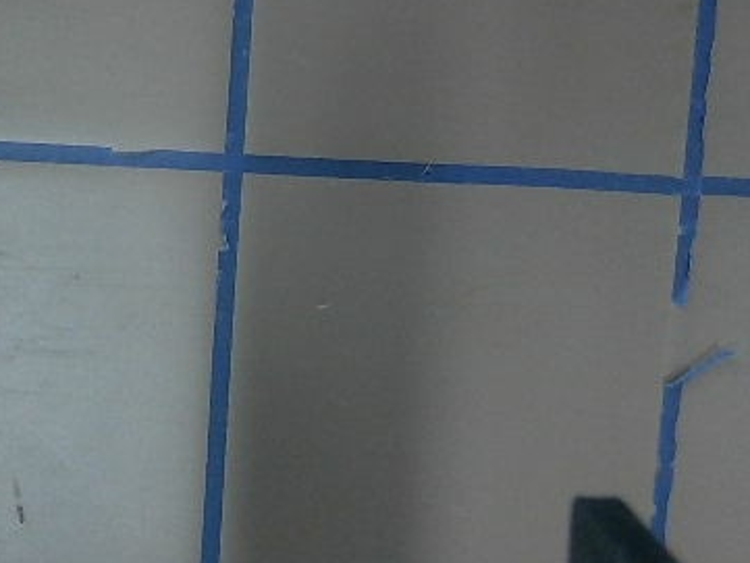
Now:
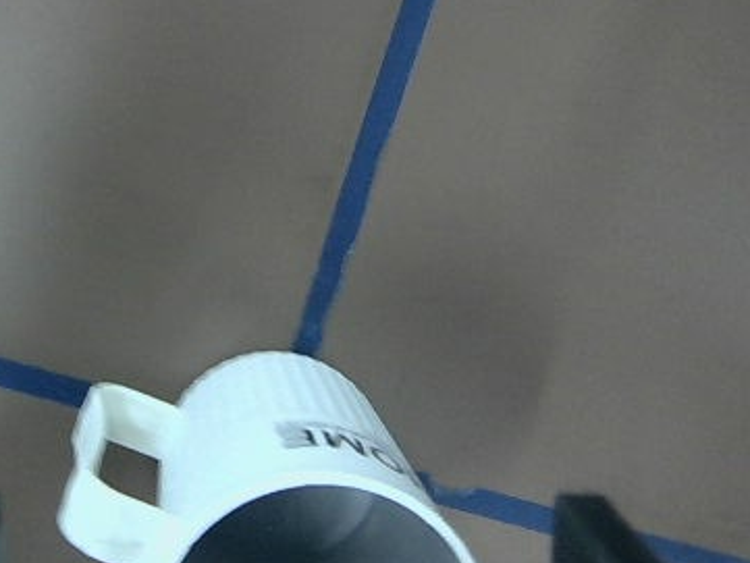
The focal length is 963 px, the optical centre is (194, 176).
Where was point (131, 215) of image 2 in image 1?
[576, 60]
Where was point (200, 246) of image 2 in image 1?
[622, 69]
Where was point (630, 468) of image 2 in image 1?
out of view
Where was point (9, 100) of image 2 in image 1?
[488, 7]
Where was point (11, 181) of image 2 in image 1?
[499, 56]
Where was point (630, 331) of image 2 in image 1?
out of view
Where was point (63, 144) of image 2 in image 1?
[526, 26]
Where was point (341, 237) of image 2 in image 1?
[709, 43]
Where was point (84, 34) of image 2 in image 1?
out of view
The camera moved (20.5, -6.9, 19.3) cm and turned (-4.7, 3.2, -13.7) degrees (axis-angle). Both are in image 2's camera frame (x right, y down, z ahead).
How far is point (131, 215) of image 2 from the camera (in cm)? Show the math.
Same point in image 1: (576, 60)
Lens distortion: small
Corrected for the turn = (576, 60) rotated by (4.7, -3.2, 13.7) degrees = (544, 70)
Shift in x = 544 - 131 = 413 px
Pixels from centre = 544 - 194 = 350 px
Depth = (focal length * move right - pixels from centre * move ahead) / shift = (963 * 20.5 - 350 * 19.3) / 413 = (19741.5 - 6755) / 413 = 12986.5 / 413 = 31.4 cm
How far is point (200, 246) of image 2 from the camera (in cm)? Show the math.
Same point in image 1: (622, 69)
Lens distortion: small
Corrected for the turn = (622, 69) rotated by (4.7, -3.2, 13.7) degrees = (585, 89)
Shift in x = 585 - 200 = 385 px
Pixels from centre = 585 - 194 = 391 px
Depth = (focal length * move right - pixels from centre * move ahead) / shift = (963 * 20.5 - 391 * 19.3) / 385 = (19741.5 - 7546.3) / 385 = 12195.2 / 385 = 31.7 cm
